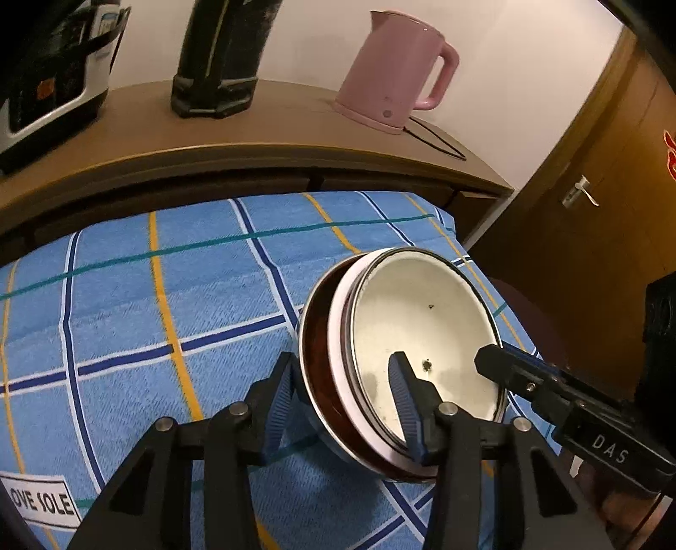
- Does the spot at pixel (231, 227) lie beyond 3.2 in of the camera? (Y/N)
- Y
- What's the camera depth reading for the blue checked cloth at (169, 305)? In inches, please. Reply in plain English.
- Its depth is about 5.5 in.
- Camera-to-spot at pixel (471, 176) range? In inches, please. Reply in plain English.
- Approximately 18.2 in.
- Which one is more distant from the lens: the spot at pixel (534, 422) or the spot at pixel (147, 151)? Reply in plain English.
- Looks like the spot at pixel (534, 422).
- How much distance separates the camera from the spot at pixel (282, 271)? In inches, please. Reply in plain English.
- Its depth is about 7.4 in.
